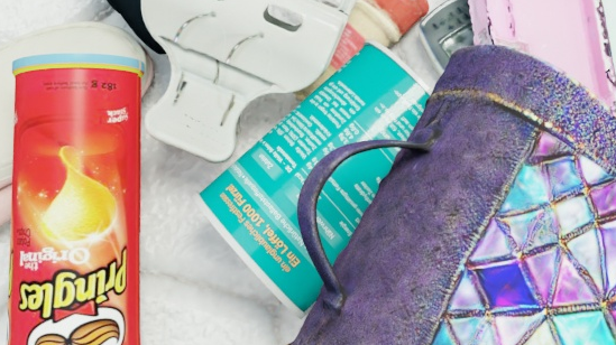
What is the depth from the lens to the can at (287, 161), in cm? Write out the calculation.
Edges: (244, 262), (427, 88)
True size parallel to the image plane ≈ 15.5 cm
Size in pixels = √((427 − 244)² + (262 − 88)²) = 253 px
Focal length ≈ 1030 px
Distance = focal length × true size / size in pixels = 1030 × 15.5 / 253 = 63.1 cm
